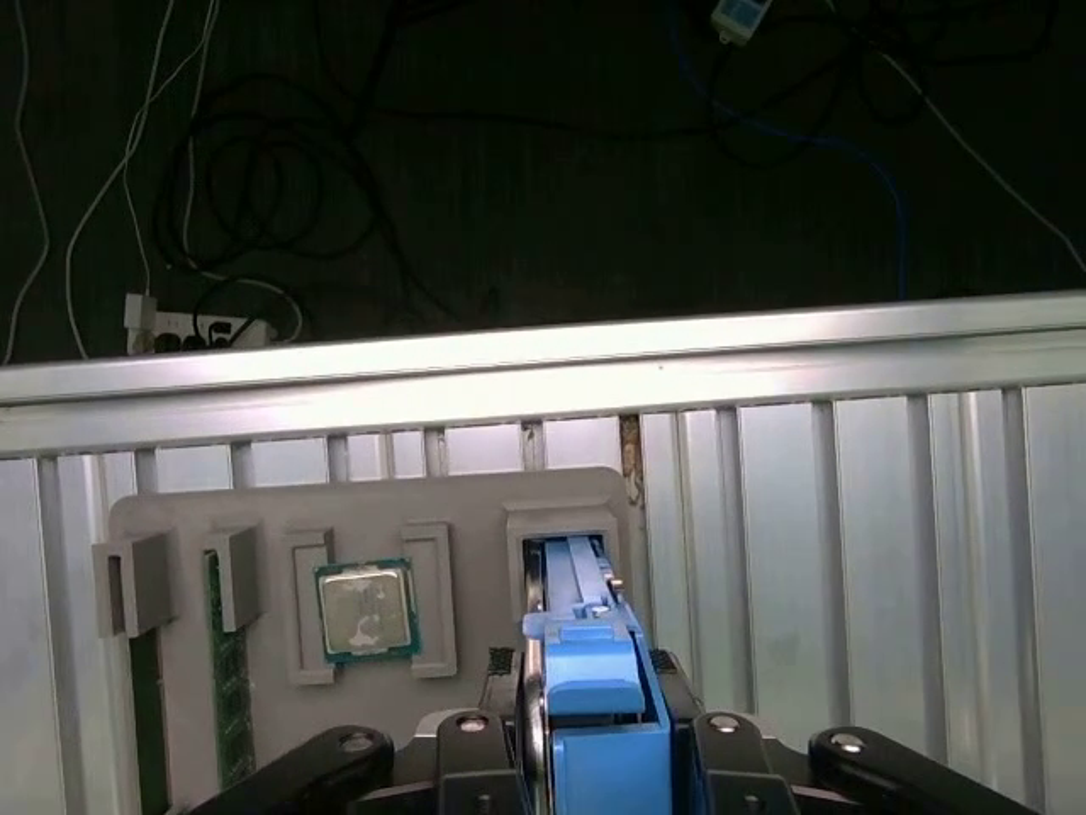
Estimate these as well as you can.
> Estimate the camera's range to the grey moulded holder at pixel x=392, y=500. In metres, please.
0.267 m.
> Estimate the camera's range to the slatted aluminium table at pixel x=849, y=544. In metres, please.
0.277 m.
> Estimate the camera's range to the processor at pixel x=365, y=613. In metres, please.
0.255 m.
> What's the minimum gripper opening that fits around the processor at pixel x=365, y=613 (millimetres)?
37 mm.
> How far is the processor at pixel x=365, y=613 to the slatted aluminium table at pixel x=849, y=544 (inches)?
7.8 in.
